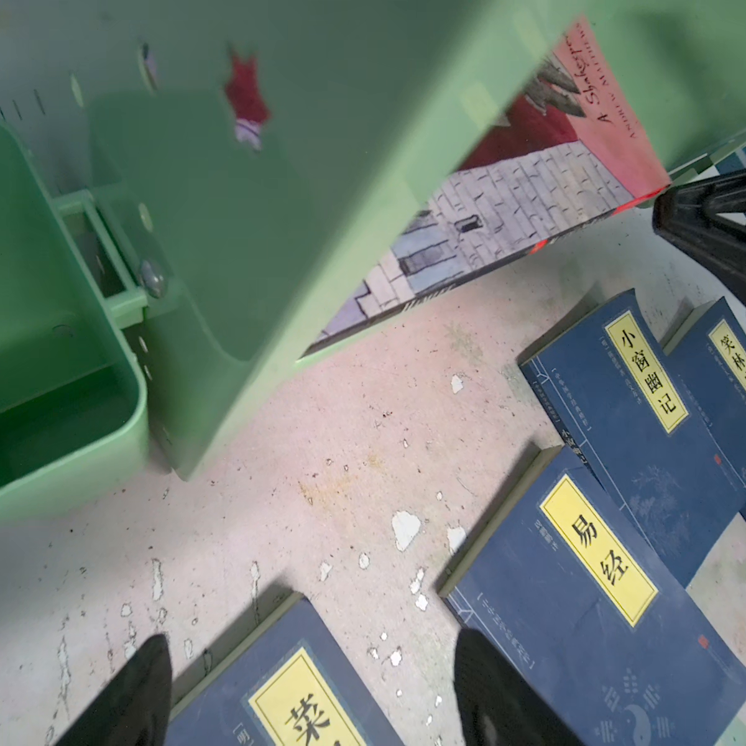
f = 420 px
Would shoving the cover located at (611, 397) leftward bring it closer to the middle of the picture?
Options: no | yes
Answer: yes
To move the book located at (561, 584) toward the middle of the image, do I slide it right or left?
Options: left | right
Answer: left
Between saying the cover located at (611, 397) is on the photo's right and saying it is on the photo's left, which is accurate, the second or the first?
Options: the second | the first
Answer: the first
